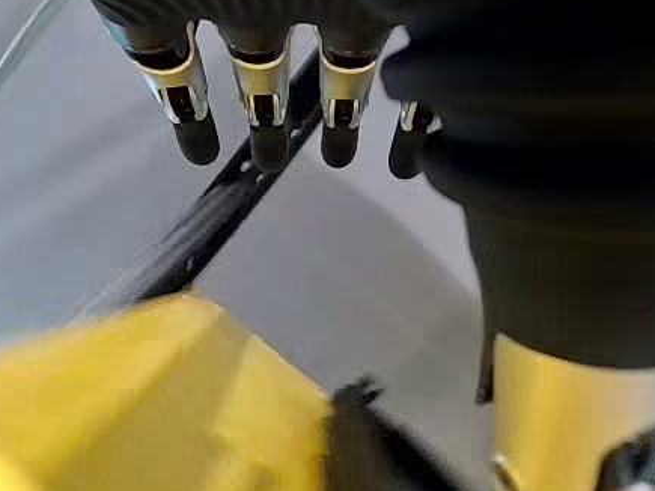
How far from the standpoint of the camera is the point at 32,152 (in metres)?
0.81

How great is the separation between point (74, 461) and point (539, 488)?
108mm

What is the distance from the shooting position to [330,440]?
0.14 metres

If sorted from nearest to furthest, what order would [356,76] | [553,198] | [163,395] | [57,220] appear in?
[553,198] < [163,395] < [356,76] < [57,220]

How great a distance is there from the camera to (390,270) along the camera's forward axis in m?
0.81

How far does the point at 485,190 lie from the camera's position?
72 millimetres

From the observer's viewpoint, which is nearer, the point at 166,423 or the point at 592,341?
the point at 592,341

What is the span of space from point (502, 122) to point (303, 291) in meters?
0.73

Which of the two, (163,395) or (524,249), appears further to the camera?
(163,395)

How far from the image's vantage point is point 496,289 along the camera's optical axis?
3.27 inches

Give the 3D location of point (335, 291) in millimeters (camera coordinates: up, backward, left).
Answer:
(-79, -798, -12)

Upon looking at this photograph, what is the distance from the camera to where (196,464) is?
11.3 cm

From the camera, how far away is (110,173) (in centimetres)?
81.2

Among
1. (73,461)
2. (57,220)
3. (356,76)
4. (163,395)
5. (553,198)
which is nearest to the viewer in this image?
(553,198)

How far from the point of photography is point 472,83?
6.5 cm

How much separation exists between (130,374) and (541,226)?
0.330 feet

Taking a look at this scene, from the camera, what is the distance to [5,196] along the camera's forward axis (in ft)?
2.64

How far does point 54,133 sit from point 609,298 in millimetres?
919

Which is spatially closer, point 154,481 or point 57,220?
point 154,481

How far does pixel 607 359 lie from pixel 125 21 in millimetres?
109

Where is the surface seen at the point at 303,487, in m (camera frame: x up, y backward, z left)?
(-0.072, -0.134, 0.007)

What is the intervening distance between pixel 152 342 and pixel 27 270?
838 mm

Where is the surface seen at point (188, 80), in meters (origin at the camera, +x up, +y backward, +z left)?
(0.044, -0.129, 0.037)
